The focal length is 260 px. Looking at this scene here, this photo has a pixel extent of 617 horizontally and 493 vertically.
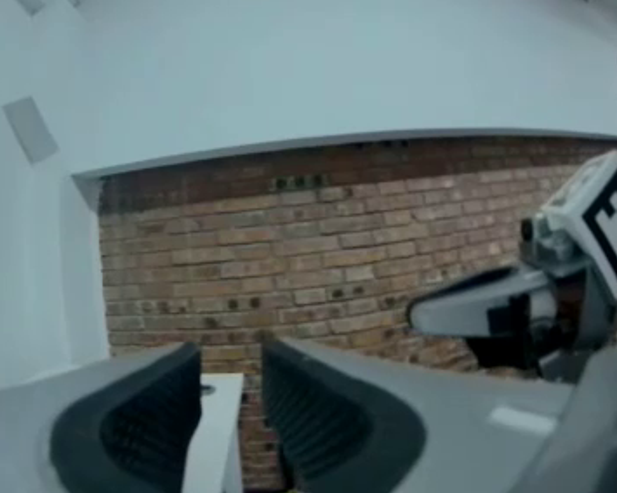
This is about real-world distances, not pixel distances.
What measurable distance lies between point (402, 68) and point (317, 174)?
1.544 ft

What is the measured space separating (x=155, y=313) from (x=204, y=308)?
169mm

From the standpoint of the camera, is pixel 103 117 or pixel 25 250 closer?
pixel 25 250

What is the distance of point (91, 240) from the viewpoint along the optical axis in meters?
0.680

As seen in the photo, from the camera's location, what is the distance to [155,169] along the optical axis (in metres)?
0.764

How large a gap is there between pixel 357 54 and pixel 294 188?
1.636 feet

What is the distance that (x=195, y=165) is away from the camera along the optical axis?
0.797 meters

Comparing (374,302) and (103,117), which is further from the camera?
(374,302)

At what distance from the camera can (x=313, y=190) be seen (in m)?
0.879

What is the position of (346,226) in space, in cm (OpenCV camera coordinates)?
(12.7, -6.5, 90.0)

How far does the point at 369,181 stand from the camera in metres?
0.915

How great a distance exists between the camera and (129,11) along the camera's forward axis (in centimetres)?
59.5

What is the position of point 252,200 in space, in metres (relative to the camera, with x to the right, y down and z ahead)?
(-0.177, -0.151, 0.840)

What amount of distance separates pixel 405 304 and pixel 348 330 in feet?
0.717

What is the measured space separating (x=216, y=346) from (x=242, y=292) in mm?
202

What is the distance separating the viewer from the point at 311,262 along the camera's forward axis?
0.877m

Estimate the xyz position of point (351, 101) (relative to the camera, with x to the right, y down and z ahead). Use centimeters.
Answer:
(15.3, -43.6, 76.2)

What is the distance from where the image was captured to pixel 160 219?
2.529ft

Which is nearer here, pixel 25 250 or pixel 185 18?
pixel 25 250

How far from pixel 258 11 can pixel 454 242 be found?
1.073 m

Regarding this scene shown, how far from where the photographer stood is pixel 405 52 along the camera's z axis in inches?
31.63
